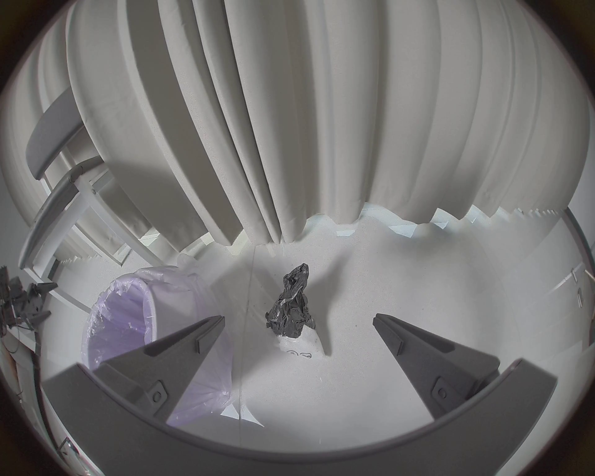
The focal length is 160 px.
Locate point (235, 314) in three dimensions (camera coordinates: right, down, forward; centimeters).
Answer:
(-15.7, 19.6, 37.4)

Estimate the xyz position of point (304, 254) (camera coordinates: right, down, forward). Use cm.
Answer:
(2.1, 4.7, 46.4)

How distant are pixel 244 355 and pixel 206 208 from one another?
368 millimetres

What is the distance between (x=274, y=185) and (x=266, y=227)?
0.136 m

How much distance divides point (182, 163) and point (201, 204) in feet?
0.365

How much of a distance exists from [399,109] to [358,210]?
11.30 inches

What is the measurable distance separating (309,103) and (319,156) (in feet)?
0.405

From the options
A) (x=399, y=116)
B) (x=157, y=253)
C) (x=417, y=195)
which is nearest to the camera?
(x=399, y=116)

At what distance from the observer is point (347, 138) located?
298mm

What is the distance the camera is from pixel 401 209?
1.459ft

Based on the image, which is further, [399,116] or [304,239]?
[304,239]

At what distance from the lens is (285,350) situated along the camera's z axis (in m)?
0.285

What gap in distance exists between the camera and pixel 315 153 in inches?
14.26

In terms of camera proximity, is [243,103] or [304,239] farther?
[304,239]

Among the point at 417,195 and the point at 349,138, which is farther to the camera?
the point at 417,195

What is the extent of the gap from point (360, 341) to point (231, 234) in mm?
453

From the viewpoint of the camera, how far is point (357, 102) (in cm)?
24.0

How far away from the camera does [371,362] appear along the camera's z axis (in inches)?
10.41

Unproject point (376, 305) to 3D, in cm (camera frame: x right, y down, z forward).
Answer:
(18.9, 16.0, 34.1)

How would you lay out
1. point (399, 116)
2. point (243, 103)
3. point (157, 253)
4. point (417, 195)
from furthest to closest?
1. point (157, 253)
2. point (417, 195)
3. point (399, 116)
4. point (243, 103)

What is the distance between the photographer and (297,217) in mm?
421

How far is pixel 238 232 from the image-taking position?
50.5cm

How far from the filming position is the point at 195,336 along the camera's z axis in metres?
0.060
